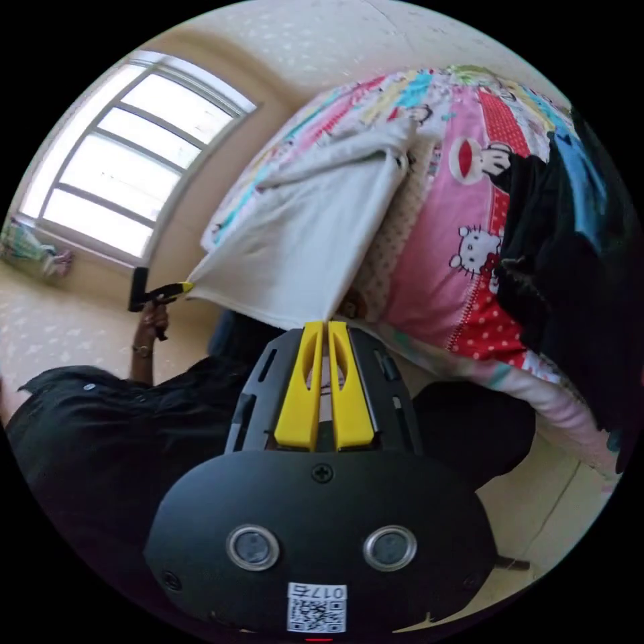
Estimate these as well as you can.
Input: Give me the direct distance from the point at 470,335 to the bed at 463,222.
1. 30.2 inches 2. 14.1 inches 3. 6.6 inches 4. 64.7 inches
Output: 3
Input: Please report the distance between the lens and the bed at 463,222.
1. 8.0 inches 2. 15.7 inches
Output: 1
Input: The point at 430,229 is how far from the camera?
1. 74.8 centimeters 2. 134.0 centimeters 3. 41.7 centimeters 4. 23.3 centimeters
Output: 4
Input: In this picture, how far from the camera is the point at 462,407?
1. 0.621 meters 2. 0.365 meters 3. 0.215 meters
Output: 3
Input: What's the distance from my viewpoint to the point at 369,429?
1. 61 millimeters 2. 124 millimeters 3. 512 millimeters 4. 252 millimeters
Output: 1
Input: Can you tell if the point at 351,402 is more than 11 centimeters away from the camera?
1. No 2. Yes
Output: 1
